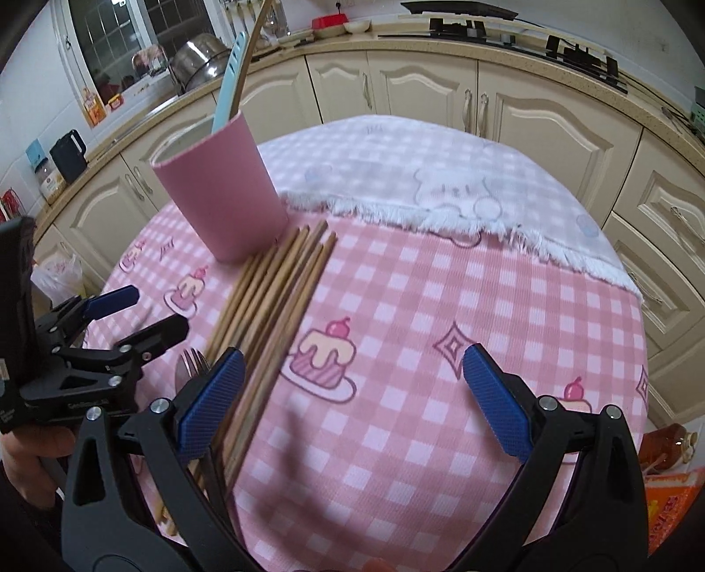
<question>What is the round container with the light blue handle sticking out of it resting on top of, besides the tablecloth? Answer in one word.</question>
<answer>Chopsticks</answer>
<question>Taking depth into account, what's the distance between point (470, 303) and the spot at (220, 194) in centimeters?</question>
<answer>18.3 cm</answer>
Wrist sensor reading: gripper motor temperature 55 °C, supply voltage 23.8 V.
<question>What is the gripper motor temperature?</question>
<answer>55 °C</answer>
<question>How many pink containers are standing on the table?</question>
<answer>There is one pink container on the table.</answer>
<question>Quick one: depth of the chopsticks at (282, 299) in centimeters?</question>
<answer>18.3 cm</answer>
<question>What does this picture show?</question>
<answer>A gripper reaches over a kitchen table with a checked cloth, where a pink cup, wooden chopsticks and a fork are laid out, with cream cabinets behind.</answer>
